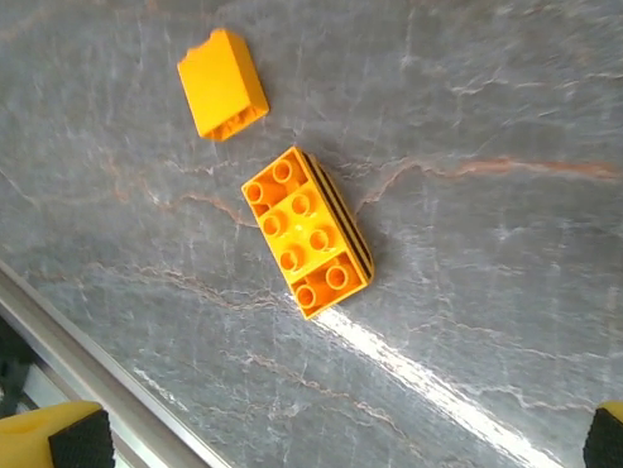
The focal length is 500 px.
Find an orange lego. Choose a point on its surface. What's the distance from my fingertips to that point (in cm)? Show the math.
Where the fingertips would meet: pixel (348, 424), depth ≈ 9.3 cm
Orange lego: pixel (311, 233), depth ≈ 19.3 cm
Forward = object depth − fingertip depth = 19.3 − 9.3 = 10.0 cm
Right of the fingertips ≈ -1.4 cm
Down from the fingertips ≈ -3.7 cm
Distance = √(forward² + right² + down²) = √(10.0² + (-1.4)² + (-3.7)²) = 10.8 cm
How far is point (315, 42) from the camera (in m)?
0.22
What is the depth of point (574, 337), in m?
0.17
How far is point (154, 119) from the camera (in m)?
0.26
